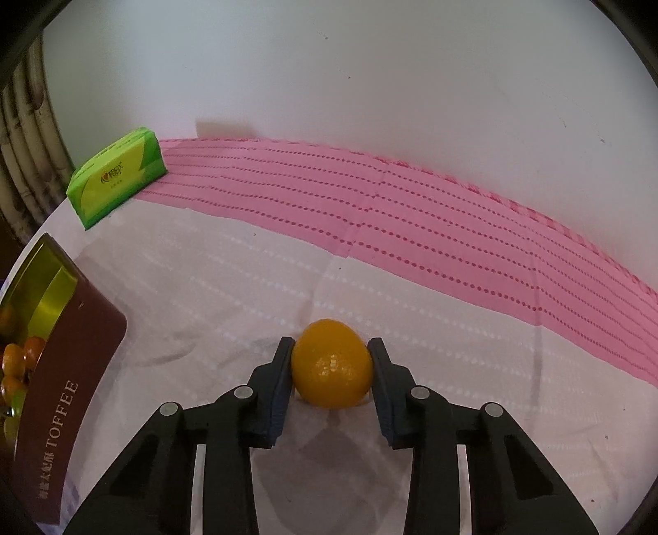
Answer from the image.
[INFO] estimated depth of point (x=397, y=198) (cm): 20.1
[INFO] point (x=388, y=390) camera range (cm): 8.2
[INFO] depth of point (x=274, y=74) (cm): 20.8
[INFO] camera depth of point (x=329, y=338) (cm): 10.3
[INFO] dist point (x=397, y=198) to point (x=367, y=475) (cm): 19.6
